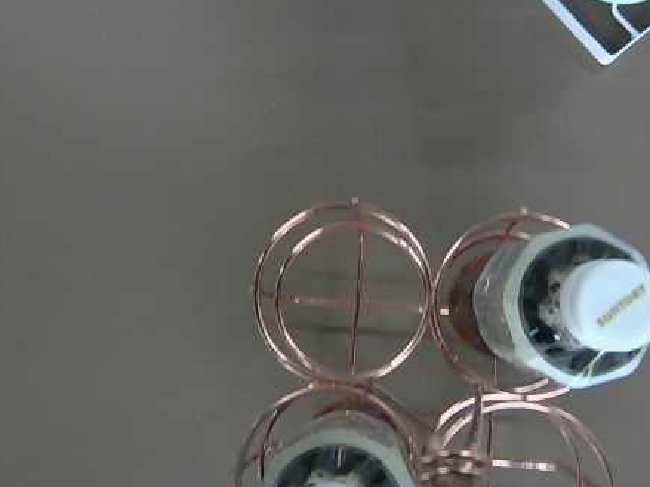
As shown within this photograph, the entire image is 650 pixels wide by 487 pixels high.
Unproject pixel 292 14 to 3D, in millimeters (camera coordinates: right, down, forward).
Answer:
(-24, -168, 500)

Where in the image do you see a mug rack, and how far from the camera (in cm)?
(606, 58), 46.7 cm

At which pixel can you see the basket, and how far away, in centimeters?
(354,304), 47.7 centimeters

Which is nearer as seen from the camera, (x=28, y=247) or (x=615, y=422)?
(x=615, y=422)

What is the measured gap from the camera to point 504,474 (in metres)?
0.456

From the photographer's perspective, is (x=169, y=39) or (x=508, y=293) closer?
(x=508, y=293)

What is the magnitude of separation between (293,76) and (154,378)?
23.3cm

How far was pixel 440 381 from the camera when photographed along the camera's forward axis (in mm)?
466

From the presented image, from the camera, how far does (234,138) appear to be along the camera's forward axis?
497mm

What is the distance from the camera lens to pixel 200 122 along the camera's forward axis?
50.1 centimetres

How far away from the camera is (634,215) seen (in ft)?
1.506

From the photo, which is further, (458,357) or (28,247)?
(28,247)

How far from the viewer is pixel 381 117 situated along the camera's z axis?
48.6 centimetres

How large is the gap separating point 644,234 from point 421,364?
0.178 metres

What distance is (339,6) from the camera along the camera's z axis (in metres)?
0.496

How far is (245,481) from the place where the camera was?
477mm

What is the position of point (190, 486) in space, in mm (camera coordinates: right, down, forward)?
(-90, 163, 480)

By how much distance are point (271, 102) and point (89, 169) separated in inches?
5.45

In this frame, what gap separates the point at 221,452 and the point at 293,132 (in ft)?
0.740
